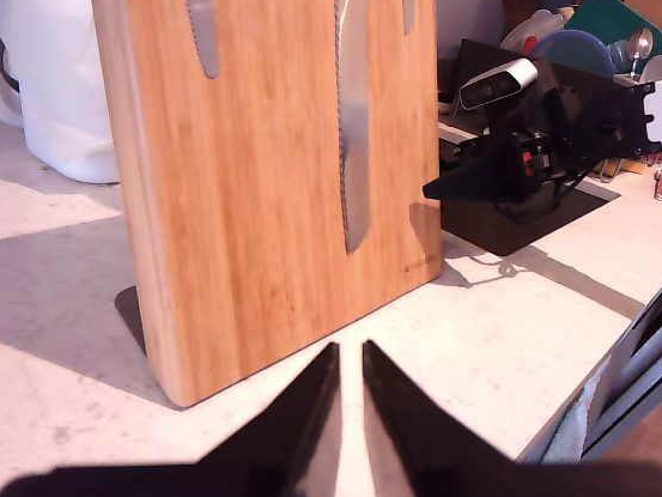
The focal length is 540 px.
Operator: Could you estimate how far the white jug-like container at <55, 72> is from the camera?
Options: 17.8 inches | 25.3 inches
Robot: 17.8 inches
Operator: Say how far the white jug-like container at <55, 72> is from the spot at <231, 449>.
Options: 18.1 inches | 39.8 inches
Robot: 18.1 inches
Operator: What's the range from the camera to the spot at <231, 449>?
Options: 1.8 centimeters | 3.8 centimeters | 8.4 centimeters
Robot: 8.4 centimeters
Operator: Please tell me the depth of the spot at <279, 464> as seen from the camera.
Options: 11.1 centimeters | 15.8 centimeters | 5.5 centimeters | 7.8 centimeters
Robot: 7.8 centimeters
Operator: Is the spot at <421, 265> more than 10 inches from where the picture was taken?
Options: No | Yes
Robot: Yes
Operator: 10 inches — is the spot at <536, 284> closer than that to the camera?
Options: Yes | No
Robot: No
